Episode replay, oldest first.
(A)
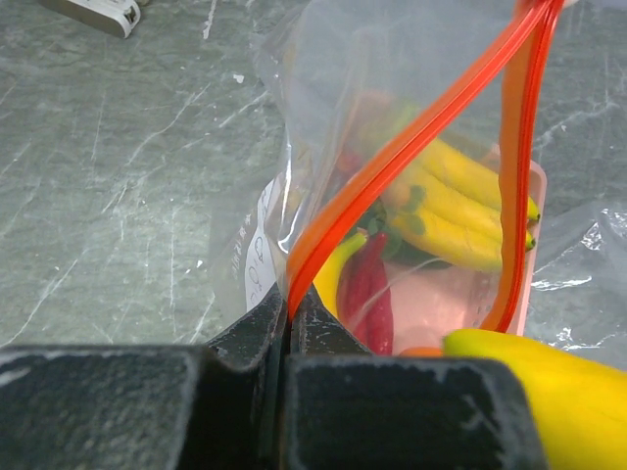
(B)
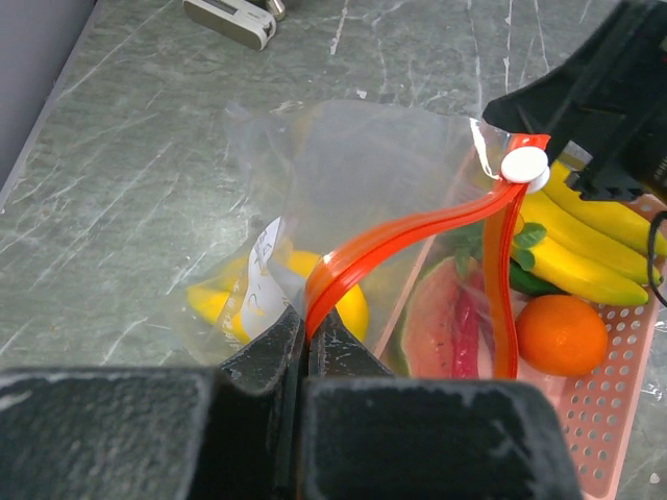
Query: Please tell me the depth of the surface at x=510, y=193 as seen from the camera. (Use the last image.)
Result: 14.9 cm
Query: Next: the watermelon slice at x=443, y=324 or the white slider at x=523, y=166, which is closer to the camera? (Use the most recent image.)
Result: the white slider
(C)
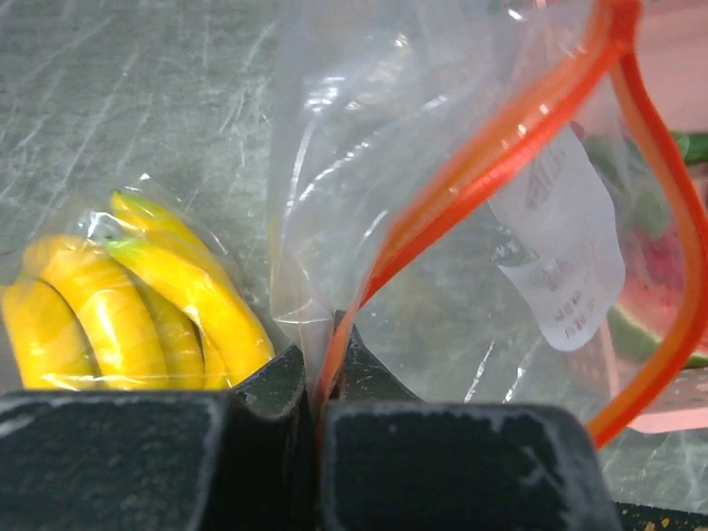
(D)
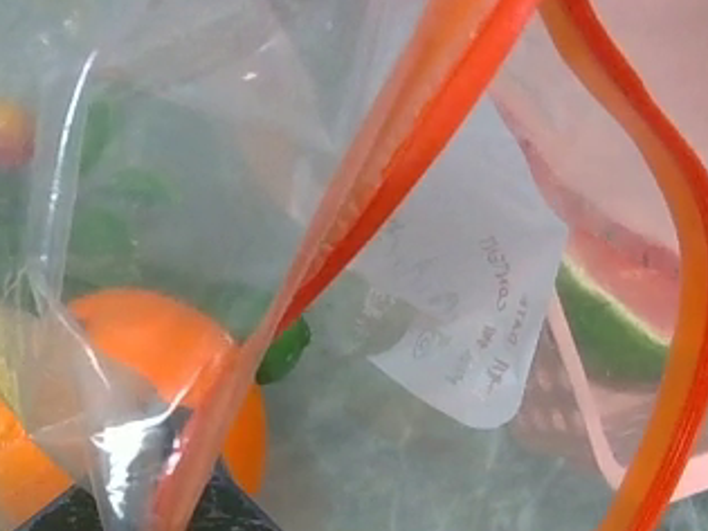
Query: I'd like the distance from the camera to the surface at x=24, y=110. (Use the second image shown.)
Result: 43.2 cm
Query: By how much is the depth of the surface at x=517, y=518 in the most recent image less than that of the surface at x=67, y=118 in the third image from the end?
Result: 6.9 cm
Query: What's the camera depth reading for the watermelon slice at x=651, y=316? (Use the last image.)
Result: 34.9 cm
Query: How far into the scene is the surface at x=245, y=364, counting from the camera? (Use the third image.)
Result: 27.7 cm
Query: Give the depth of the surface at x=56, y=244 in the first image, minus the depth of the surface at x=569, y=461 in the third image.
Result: 32.0 cm
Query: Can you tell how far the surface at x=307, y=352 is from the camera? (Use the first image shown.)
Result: 7.7 cm
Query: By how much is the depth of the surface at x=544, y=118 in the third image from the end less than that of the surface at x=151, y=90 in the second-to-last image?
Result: 11.4 cm
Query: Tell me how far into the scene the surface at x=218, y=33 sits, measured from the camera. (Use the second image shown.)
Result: 48.4 cm
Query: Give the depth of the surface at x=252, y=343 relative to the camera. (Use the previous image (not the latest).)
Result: 27.8 cm
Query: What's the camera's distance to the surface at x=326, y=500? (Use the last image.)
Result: 34.0 cm
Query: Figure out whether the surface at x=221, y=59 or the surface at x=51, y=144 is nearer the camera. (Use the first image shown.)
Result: the surface at x=51, y=144
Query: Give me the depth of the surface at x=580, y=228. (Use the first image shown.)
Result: 47.4 cm
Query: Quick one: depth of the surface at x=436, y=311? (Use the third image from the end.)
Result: 38.1 cm
